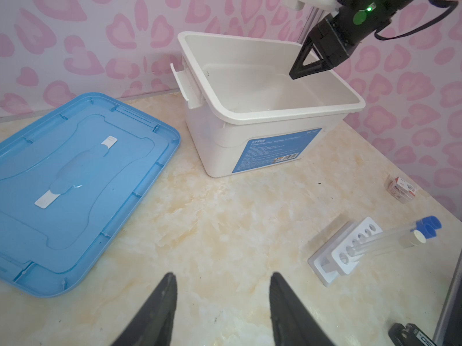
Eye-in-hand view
Input: I need to line up with the blue lid located at (46, 196). How far sideways?
Output: Left 27 cm.
Input: I need to line up with the white bin located at (258, 117). How far sideways?
Output: Right 5 cm.
Input: I need to line up with the white handle located at (191, 91). How far sideways?
Output: Left 4 cm.
Input: What distance is the blue lid located at (46, 196) from the camera at?
Output: 30 cm.
